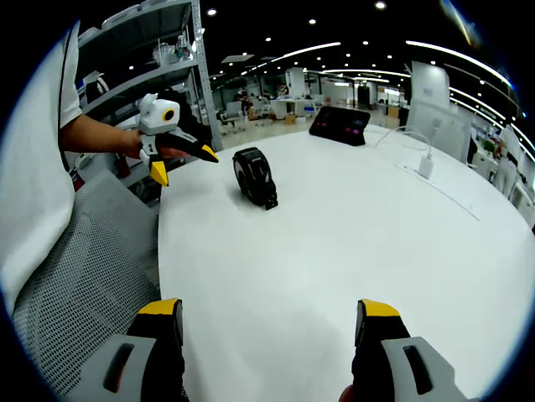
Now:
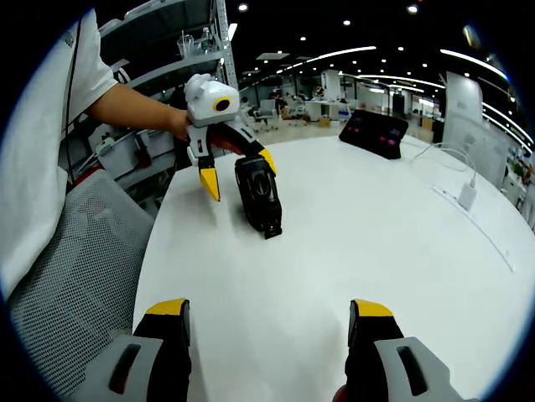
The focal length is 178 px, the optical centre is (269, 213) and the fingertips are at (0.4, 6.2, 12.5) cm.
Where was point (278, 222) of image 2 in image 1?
[275, 196]
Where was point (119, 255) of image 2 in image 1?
[128, 251]
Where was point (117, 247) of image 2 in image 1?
[126, 244]
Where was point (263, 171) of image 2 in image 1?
[260, 158]
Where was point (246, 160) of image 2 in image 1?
[244, 152]
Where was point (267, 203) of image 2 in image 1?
[264, 182]
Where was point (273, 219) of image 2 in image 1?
[270, 194]
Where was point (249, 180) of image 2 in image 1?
[250, 164]
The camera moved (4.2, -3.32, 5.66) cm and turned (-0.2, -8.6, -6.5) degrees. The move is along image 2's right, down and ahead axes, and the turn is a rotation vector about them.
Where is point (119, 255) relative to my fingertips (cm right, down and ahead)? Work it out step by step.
Same point in image 1: (128, 251)
Lens distortion: too large to triangulate
Estimated depth ≈ 19.4 cm
Right of the camera ≈ -22.8 cm
Down from the camera ≈ 6.4 cm
From the fingertips = (right, down, depth) - fingertips = (-22.8, 6.4, 19.4) - (0.4, 6.2, 12.5) = (-23.2, 0.2, 6.9) cm
Between the fingers? no
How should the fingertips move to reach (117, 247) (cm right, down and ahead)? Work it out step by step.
Same point in image 1: (126, 244)
Lens distortion: too large to triangulate
Estimated depth ≈ 19.7 cm
Right of the camera ≈ -23.4 cm
Down from the camera ≈ 5.4 cm
From the fingertips = (right, down, depth) - fingertips = (-23.4, 5.4, 19.7) - (0.4, 6.2, 12.5) = (-23.8, -0.8, 7.2) cm
Between the fingers? no
